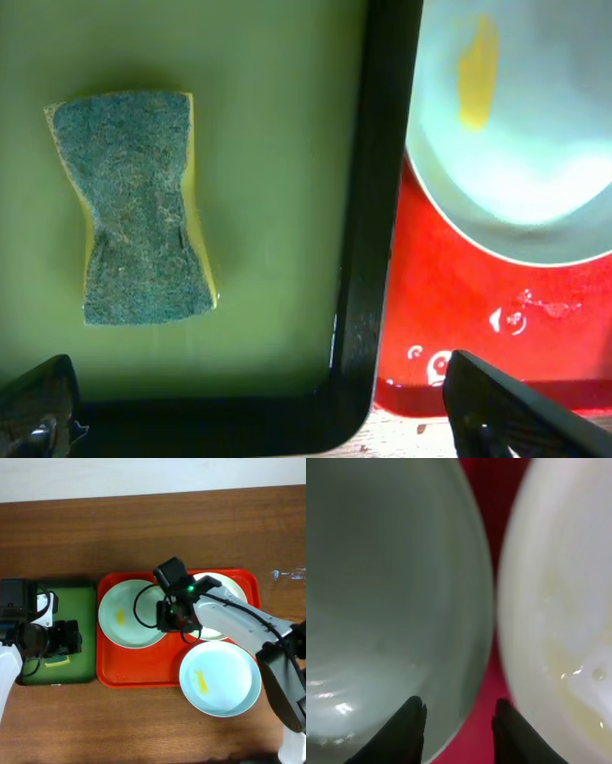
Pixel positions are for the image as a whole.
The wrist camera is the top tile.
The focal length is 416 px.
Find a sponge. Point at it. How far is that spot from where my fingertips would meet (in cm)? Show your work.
Where the fingertips would meet: pixel (259, 375), depth ≈ 9.5 cm
Sponge: pixel (138, 209), depth ≈ 16.1 cm
Ahead = object depth - fingertip depth = 16.1 - 9.5 = 6.6 cm
Right of the fingertips ≈ -4.8 cm
Down from the fingertips ≈ -4.2 cm
Total distance = √(ahead² + right² + down²) = √(6.6² + (-4.8)² + (-4.2)²) = 9.2 cm
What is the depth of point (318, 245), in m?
0.202
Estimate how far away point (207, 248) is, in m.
0.193
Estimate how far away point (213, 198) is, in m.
0.189
